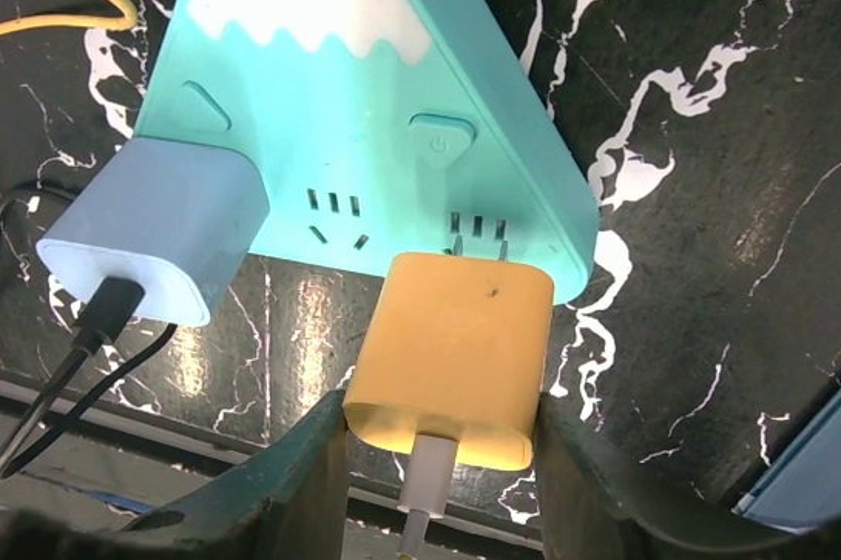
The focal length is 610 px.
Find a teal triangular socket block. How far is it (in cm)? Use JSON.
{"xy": [357, 68], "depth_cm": 13.8}
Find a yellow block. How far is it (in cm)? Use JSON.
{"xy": [449, 367], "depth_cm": 13.0}
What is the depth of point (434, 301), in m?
0.138
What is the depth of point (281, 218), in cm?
18.1
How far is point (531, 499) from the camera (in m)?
0.304
